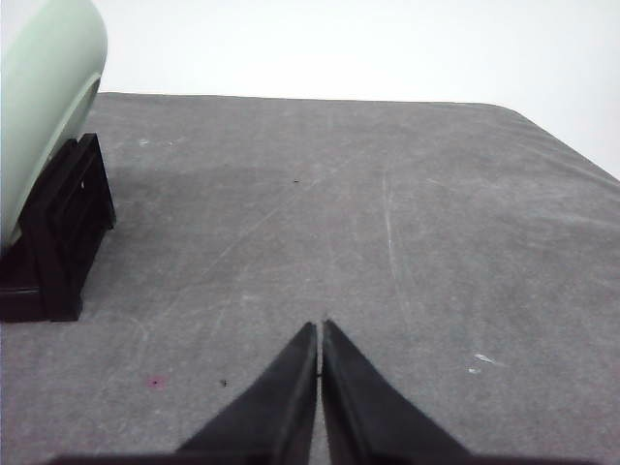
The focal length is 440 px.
Give me the direct distance from the pale green plate at (44, 107) to the spot at pixel (412, 432). -> 22 centimeters
Camera distance of the pale green plate at (44, 107)? -> 21 centimeters
How far does the camera sit from the spot at pixel (344, 156)? -> 52 centimeters
Would you say the spot at pixel (36, 102) lies more than 48 centimeters from where the camera is? (Y/N) -> N
Between the spot at pixel (475, 409) and the spot at pixel (412, 432), which is further from where the shot was taken? -> the spot at pixel (475, 409)
Am I right that the spot at pixel (6, 94) is closer to the camera than the spot at pixel (15, 301), or not? (Y/N) -> Y
please estimate depth for the spot at pixel (74, 97) -> 24 centimeters
